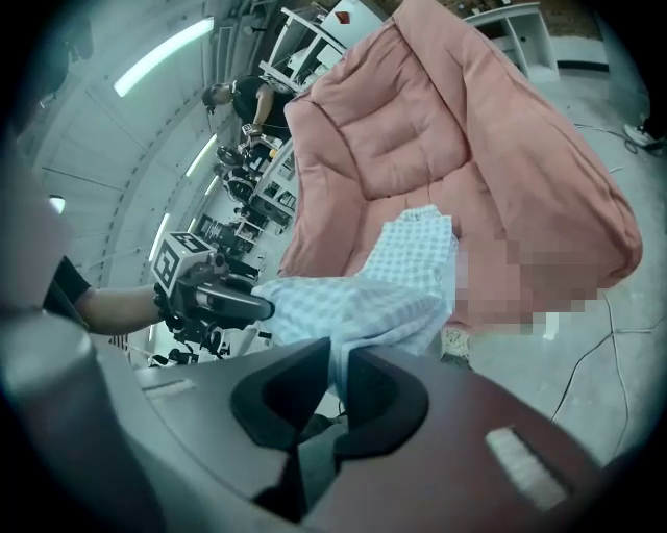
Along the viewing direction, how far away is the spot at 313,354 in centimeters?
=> 8.2 cm, roughly.
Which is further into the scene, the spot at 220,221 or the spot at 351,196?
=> The spot at 220,221 is further away.
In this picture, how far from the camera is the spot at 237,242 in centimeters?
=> Around 432.3 cm.
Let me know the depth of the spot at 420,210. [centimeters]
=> Depth: 37.7 cm.
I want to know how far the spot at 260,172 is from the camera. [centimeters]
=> 119.9 cm.
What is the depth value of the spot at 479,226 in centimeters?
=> About 23.2 cm.
